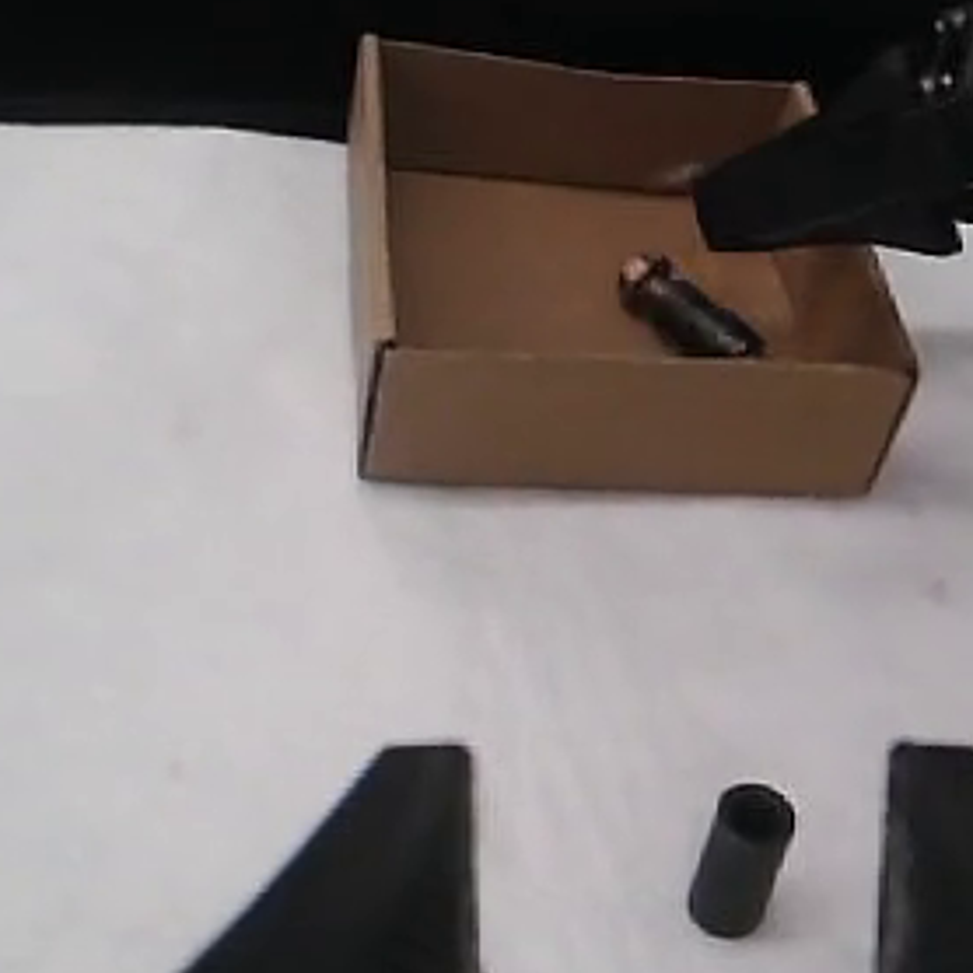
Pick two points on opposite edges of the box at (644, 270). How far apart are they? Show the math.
Actual size ≈ 15.4 cm
Edges: (356, 259), (885, 280)
Size in the image = sqrt((885 - 356)^2 + (280 - 259)^2) = 529 px
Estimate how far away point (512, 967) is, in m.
0.37
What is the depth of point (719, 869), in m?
0.38
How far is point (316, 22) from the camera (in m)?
0.63
